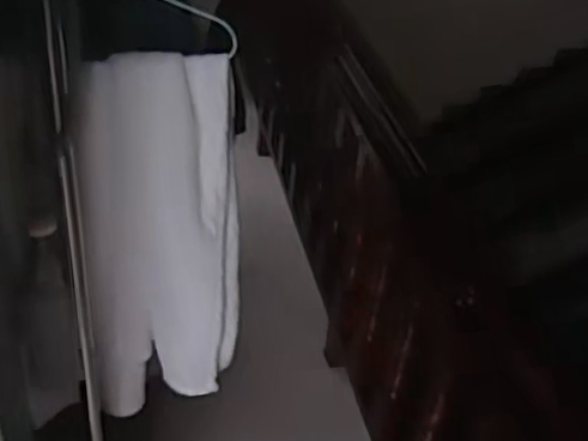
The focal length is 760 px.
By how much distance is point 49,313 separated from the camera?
3.558ft

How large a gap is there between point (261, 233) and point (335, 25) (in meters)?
0.93

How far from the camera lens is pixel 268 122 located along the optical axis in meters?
2.57

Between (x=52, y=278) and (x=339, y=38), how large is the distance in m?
1.12

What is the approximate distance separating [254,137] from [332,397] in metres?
1.05

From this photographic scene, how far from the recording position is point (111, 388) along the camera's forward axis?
1.25 metres

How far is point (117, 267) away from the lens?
3.731 feet

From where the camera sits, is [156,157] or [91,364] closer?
[156,157]

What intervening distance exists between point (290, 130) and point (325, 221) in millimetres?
427

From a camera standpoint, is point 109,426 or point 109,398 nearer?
point 109,398

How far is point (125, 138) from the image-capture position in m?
1.01

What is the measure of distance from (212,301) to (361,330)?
2.060 ft

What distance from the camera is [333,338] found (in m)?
1.94

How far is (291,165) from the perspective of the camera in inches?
90.65

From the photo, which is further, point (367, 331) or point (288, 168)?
point (288, 168)

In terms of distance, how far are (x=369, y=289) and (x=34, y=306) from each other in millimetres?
823

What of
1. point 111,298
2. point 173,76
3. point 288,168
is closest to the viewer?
point 173,76

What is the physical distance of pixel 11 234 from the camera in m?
1.01

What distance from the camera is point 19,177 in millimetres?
996

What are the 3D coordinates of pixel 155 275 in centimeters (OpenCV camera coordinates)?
(-20.9, 8.2, 114.0)

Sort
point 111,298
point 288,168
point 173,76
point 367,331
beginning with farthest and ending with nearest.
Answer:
point 288,168
point 367,331
point 111,298
point 173,76

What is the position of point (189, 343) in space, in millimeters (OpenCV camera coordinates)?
(-166, 195, 1205)

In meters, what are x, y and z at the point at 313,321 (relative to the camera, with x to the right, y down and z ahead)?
(0.050, 0.262, 1.957)
